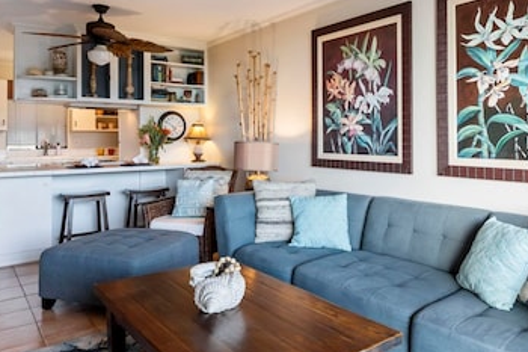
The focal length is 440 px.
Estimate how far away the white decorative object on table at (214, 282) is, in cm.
191.6
